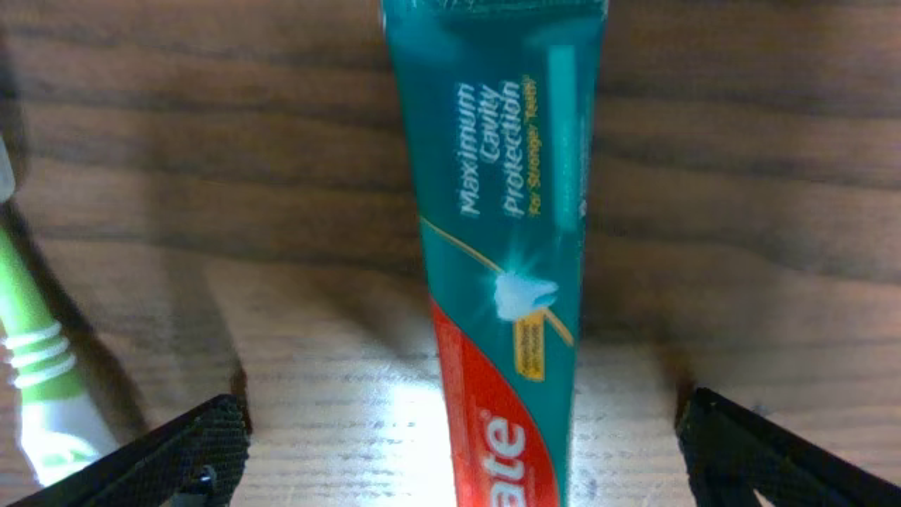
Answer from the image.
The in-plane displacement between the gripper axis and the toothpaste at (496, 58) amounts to one centimetre right and seven centimetres up.
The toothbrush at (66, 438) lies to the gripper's left.
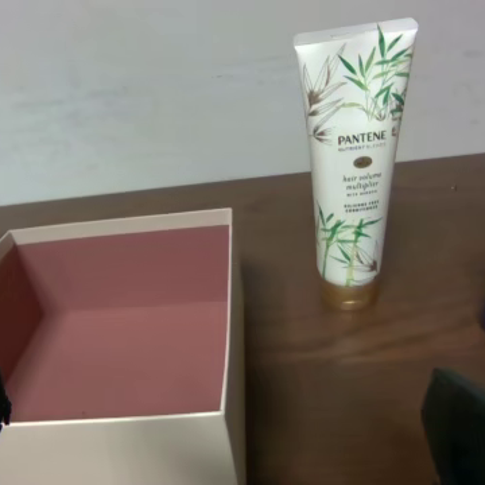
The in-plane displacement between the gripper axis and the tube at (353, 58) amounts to nine centimetres right and six centimetres up.
